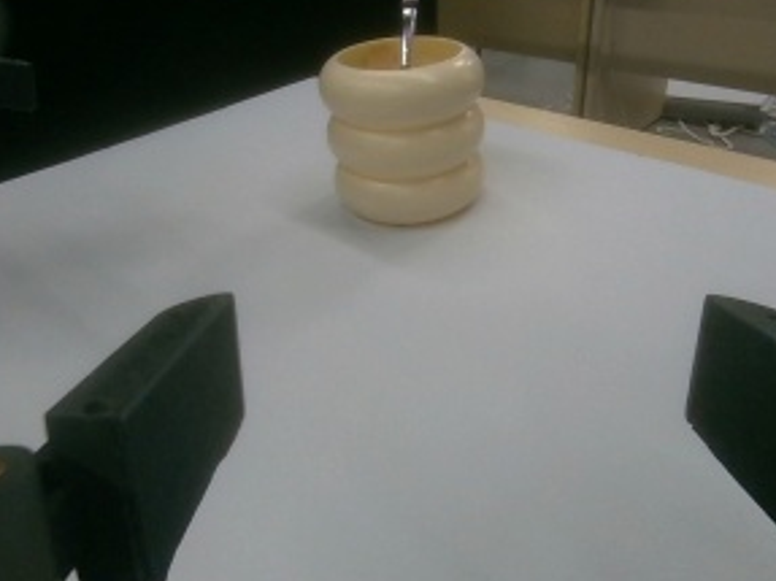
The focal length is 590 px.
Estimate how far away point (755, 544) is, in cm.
20.0
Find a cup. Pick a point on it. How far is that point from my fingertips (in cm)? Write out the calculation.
Where the fingertips would meet: pixel (456, 317), depth ≈ 11.2 cm
Cup: pixel (406, 128), depth ≈ 34.6 cm
Ahead = object depth − fingertip depth = 34.6 − 11.2 = 23.4 cm
Right of the fingertips ≈ -1.0 cm
Down from the fingertips ≈ -9.8 cm
Distance = √(ahead² + right² + down²) = √(23.4² + (-1.0)² + (-9.8)²) = 25.4 cm
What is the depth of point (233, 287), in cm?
34.5
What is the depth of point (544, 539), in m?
0.207
